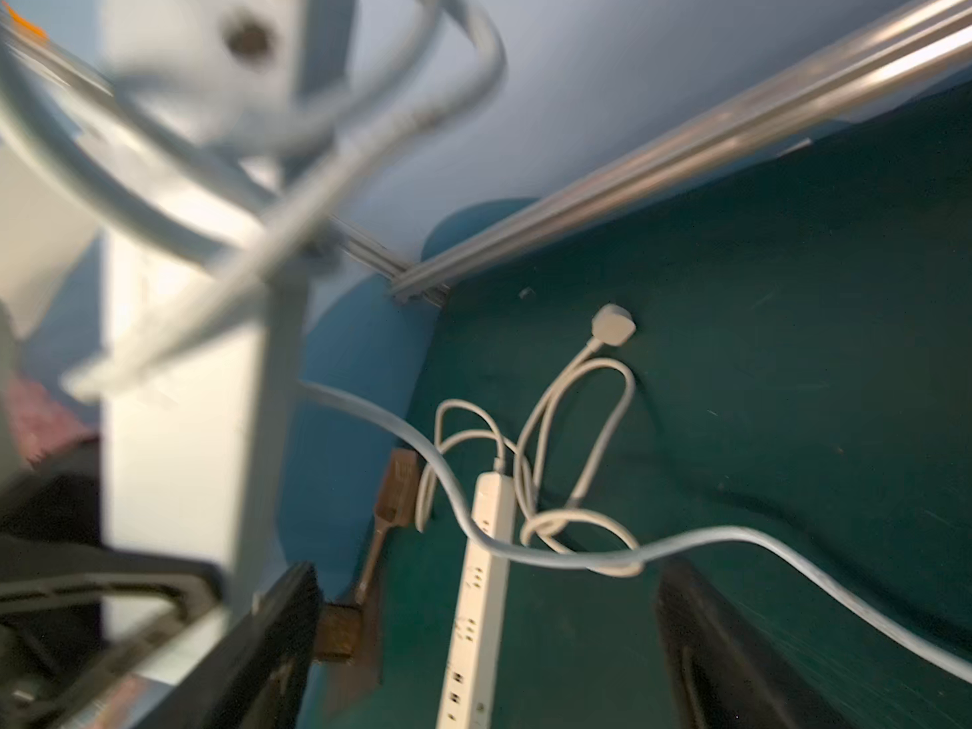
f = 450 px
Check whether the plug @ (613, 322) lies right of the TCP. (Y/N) Y.
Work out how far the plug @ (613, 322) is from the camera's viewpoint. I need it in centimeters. Depth: 43.3 cm.
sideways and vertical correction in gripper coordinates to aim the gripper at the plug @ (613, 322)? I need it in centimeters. Go 12.7 cm right and 9.1 cm down.
